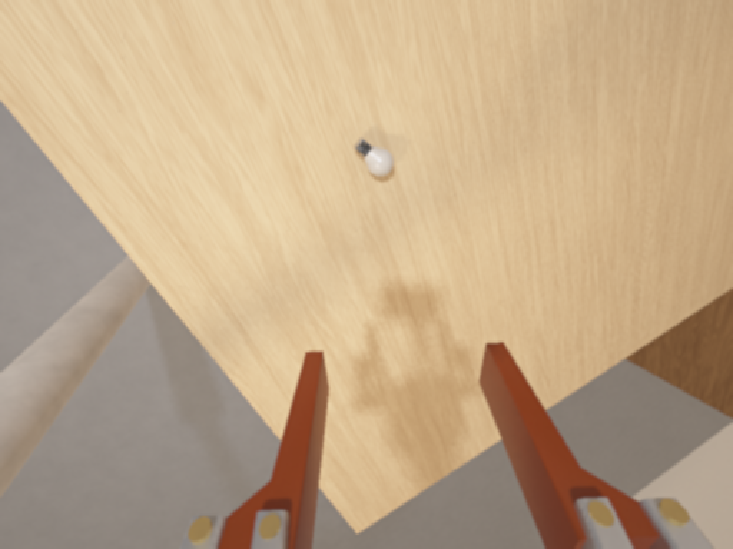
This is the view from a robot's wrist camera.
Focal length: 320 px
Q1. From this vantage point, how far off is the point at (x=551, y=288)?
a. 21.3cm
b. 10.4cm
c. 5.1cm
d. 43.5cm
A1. d

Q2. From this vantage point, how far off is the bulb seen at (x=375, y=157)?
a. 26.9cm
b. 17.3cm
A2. a

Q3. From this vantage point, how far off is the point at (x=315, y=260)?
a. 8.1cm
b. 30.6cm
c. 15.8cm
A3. b

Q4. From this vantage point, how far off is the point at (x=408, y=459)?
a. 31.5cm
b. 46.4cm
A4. b

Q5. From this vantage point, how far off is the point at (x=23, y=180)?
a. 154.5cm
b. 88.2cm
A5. b

